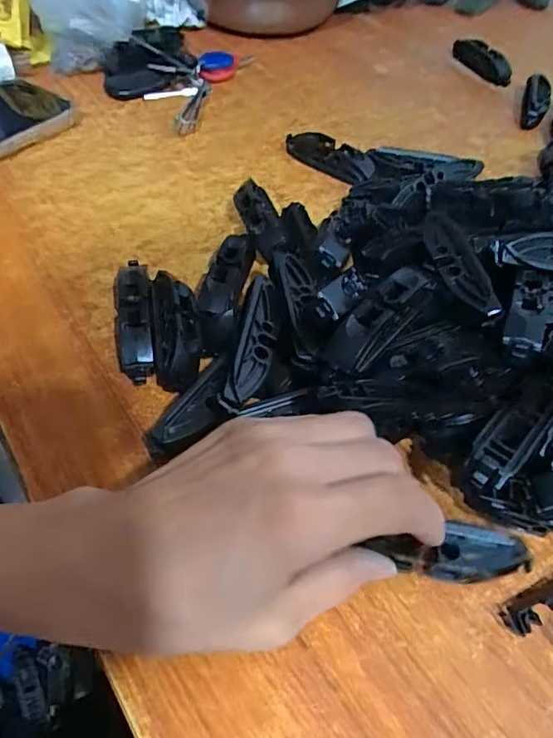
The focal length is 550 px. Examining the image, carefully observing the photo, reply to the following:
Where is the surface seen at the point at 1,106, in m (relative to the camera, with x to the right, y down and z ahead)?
(-0.294, -0.280, 0.591)

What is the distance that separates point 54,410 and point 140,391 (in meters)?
0.042

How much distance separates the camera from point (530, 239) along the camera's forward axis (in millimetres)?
268

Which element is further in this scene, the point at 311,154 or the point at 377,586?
the point at 311,154

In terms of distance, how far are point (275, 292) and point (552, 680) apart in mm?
197

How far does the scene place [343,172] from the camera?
39.9 cm

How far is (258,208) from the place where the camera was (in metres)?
0.340

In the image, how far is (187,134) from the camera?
0.427m

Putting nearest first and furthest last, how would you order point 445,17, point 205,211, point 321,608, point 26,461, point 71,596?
point 71,596 → point 321,608 → point 26,461 → point 205,211 → point 445,17

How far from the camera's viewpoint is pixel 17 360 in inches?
11.10

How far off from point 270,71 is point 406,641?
0.507m

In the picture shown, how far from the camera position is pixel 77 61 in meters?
0.475

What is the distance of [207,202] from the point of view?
0.379 m

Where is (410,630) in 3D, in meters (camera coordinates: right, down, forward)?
(0.051, 0.099, 0.210)

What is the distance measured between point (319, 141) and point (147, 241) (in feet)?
0.497

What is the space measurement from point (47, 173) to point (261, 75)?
0.240m

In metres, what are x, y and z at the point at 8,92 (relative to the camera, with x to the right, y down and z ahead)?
(-0.262, -0.270, 0.541)

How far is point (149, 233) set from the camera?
0.354 m

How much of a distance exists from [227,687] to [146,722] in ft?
0.095

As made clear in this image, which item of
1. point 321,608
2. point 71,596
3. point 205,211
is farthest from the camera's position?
point 205,211

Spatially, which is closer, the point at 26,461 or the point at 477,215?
the point at 26,461

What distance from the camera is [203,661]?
0.659 ft

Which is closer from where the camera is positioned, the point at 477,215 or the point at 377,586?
the point at 377,586
